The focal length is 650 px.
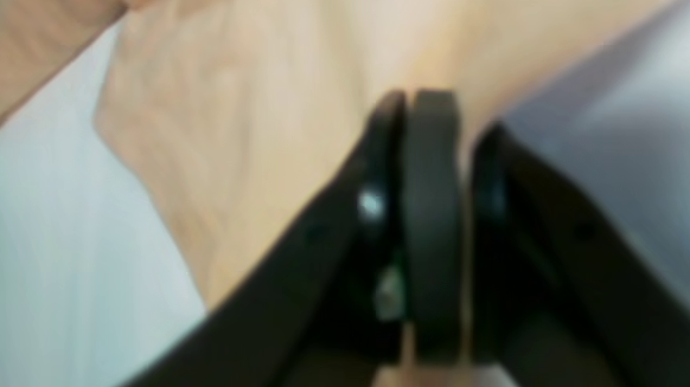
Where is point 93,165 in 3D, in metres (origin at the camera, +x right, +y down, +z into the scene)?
(-0.091, -0.011, 0.258)

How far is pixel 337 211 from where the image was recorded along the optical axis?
0.089 metres

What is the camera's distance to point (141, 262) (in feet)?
0.757

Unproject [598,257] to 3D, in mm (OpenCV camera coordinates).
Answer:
(31, 8, 75)

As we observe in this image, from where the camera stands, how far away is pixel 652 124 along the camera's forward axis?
0.105m

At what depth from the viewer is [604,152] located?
0.108 m

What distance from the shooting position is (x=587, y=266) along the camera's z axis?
0.241 ft

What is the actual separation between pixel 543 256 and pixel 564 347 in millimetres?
11

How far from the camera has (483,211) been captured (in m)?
0.089

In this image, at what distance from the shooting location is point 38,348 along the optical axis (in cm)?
29.2

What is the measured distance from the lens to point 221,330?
0.237 ft

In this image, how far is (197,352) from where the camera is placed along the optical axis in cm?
6.9

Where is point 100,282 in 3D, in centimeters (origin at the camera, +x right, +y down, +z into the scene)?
(-8.6, 3.1, 25.2)
